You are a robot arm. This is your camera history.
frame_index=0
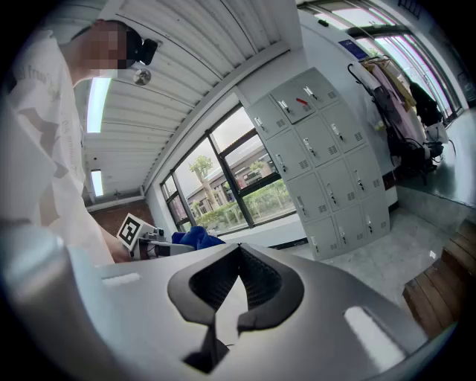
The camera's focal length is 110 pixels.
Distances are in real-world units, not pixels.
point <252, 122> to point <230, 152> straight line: 1.1 meters.
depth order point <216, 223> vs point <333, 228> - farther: Point <216, 223>.
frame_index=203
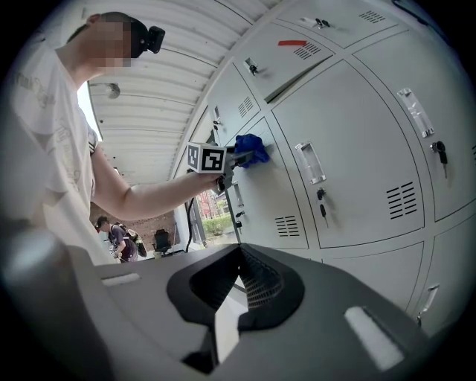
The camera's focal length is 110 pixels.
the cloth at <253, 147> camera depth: 0.3 meters.
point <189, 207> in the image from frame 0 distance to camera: 3.1 meters.
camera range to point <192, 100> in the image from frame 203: 1.4 meters.
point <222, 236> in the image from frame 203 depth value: 2.2 meters.
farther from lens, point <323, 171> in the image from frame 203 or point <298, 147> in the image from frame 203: Point <298, 147> in the image from frame 203.
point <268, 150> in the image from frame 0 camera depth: 1.1 meters.
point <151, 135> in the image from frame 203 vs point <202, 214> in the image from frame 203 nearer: Point <151, 135> in the image from frame 203.
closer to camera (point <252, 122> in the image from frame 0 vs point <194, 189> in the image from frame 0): Point <252, 122> in the image from frame 0.
